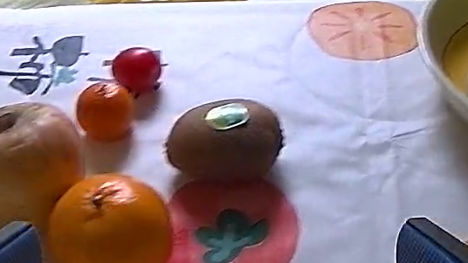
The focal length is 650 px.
Operator: For someone behind the camera facing the same way, is the large orange at 110,227 on their left-hand side?
Robot: Yes
Operator: If paint floods the photo upward from the bottom, does the large orange at 110,227 stay clear of it longer than the cherry tomato at 134,65?
Robot: No
Operator: To centre the large orange at 110,227 in a zoomed-in view, which direction should the view window pan, left or right?
Robot: Left
Operator: If the cherry tomato at 134,65 shifted slightly left in the frame, would the horizontal distance between the cherry tomato at 134,65 and the kiwi shrink?
Robot: No
Operator: Suppose the arm on whichever side of the frame is closer handles the cherry tomato at 134,65. Is that the left-side arm?
Robot: Yes
Operator: In a depth image where larger numbers mean farther from the camera, which would have the larger value, the large orange at 110,227 or the cherry tomato at 134,65?
Robot: The cherry tomato
